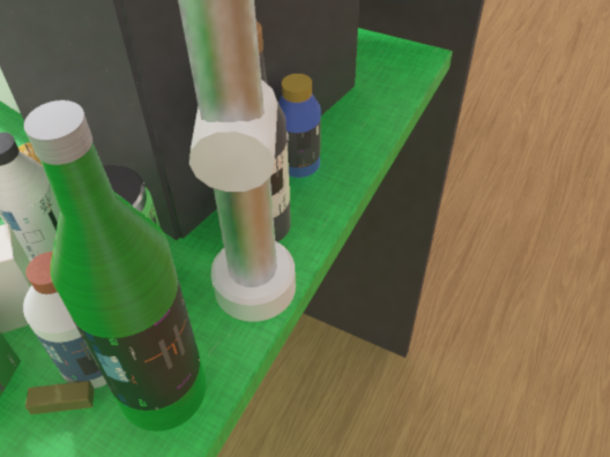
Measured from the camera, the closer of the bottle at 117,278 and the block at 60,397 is the bottle.
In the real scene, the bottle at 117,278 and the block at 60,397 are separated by 20.8 cm, point to point.
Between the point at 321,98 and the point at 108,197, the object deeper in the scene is the point at 321,98.
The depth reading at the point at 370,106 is 77.8 cm.
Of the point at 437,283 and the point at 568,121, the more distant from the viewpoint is the point at 568,121.
